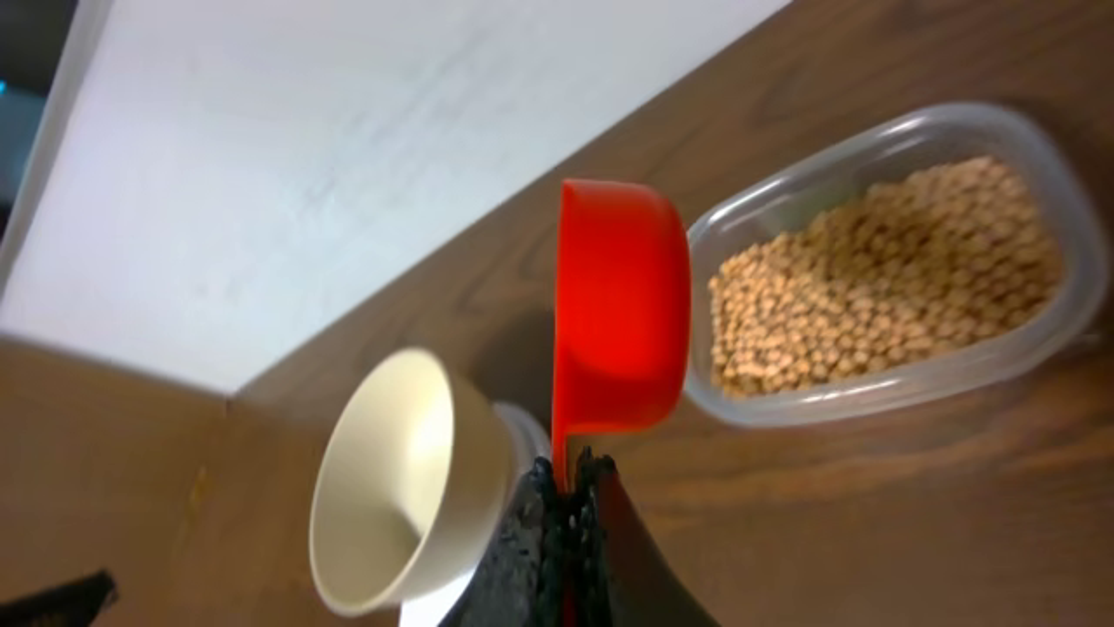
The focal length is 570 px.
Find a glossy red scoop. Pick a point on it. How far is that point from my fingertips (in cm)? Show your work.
Where the fingertips would meet: pixel (550, 518), depth ≈ 9.5 cm
Glossy red scoop: pixel (620, 347), depth ≈ 9.1 cm
Forward = object depth - fingertip depth = 9.1 - 9.5 = -0.4 cm
Right of the fingertips ≈ 1.1 cm
Down from the fingertips ≈ -2.9 cm
Total distance = √(forward² + right² + down²) = √((-0.4)² + 1.1² + (-2.9)²) = 3.1 cm
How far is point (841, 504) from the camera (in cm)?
26.2
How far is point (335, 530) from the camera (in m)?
0.403
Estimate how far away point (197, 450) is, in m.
0.990
